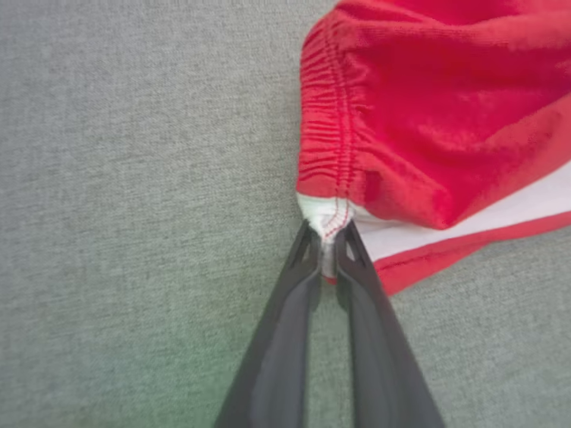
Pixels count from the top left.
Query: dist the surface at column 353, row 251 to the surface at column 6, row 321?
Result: Best guess: 11.8 cm.
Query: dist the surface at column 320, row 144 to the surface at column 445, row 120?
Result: Best guess: 4.8 cm.
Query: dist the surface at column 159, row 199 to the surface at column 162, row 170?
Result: Best guess: 1.1 cm.
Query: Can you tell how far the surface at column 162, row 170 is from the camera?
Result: Close to 11.4 cm.
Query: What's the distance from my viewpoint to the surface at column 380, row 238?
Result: Roughly 10.1 cm.
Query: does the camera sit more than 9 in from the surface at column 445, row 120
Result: No
